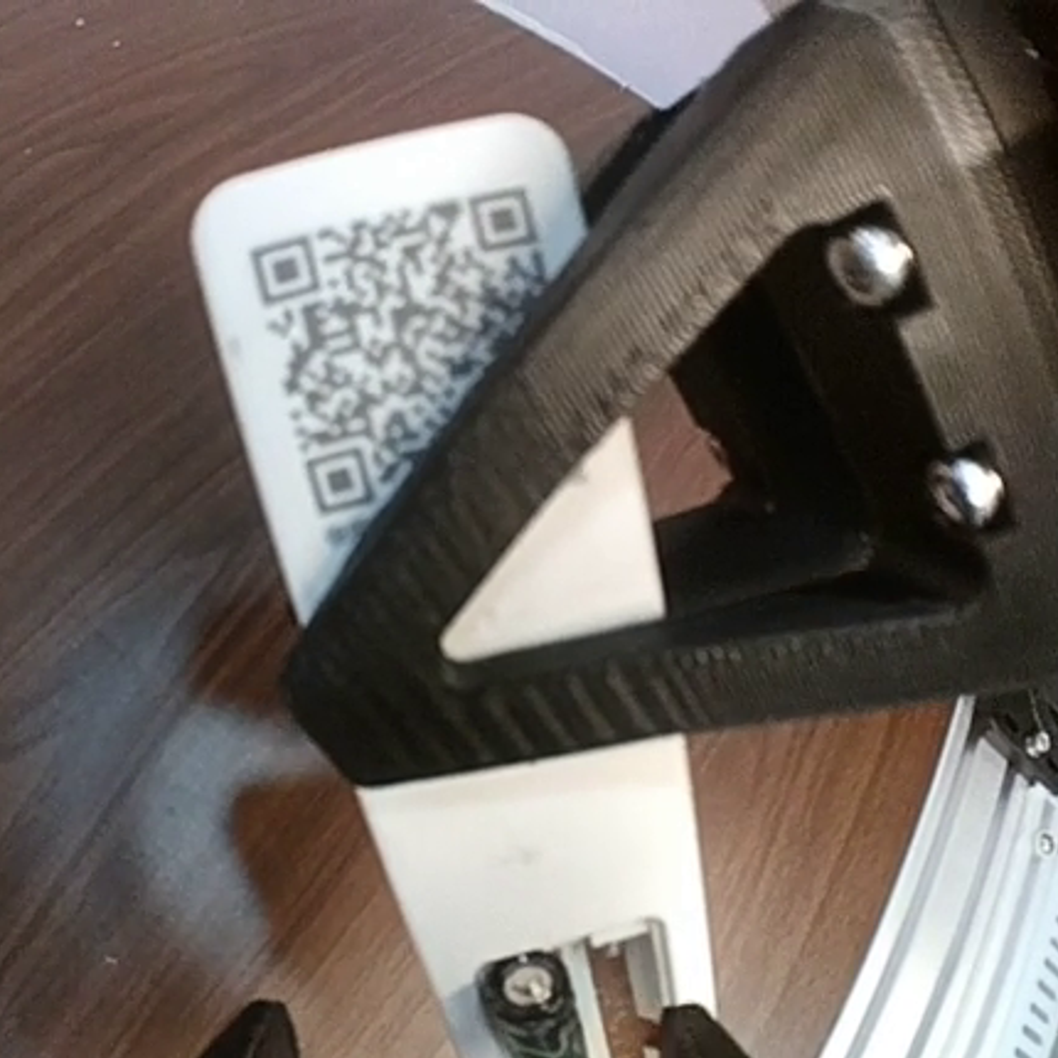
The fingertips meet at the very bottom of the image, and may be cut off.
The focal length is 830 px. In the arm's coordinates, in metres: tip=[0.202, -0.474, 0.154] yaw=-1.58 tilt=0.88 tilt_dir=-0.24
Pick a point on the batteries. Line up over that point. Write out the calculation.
Batteries: pixel (549, 1054)
Spot straight below the gripper: (474, 1045)
Gap right in the image ~ 0.010 m
Gap up in the image ~ -0.002 m
Image right, in the arm's axes = (cos(yaw), sin(yaw)) = (cos(-1.58), sin(-1.58)) = (-0.009, -1.000)
Image up, in the arm's axes = (-sin(yaw), cos(yaw)) = (1.000, -0.009)
Move = gap right * image right + gap up * image up = 0.010 * (-0.009, -1.000) + (-0.002) * (1.000, -0.009) = (-0.002, -0.010) m
New position = tip + move = (0.202, -0.474) + (-0.002, -0.010) = (0.200, -0.484) m
Distance to move = sqrt((-0.002)**2 + (-0.010)**2) = 0.010 m
Lined up before moving (within 0.02 m)? 0.010 < 0.02, so yes
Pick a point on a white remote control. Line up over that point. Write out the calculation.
White remote control: pixel (397, 318)
Spot straight below the gripper: (474, 1045)
Gap right in the image ~ -0.022 m
Gap up in the image ~ 0.061 m
Image right, in the arm's axes = (cos(yaw), sin(yaw)) = (cos(-1.58), sin(-1.58)) = (-0.009, -1.000)
Image up, in the arm's axes = (-sin(yaw), cos(yaw)) = (1.000, -0.009)
Move = gap right * image right + gap up * image up = -0.022 * (-0.009, -1.000) + 0.061 * (1.000, -0.009) = (0.061, 0.021) m
New position = tip + move = (0.202, -0.474) + (0.061, 0.021) = (0.263, -0.453) m
Distance to move = sqrt(0.061**2 + 0.021**2) = 0.065 m
Lined up before moving (within 0.02 m)? 0.065 >= 0.02, so no
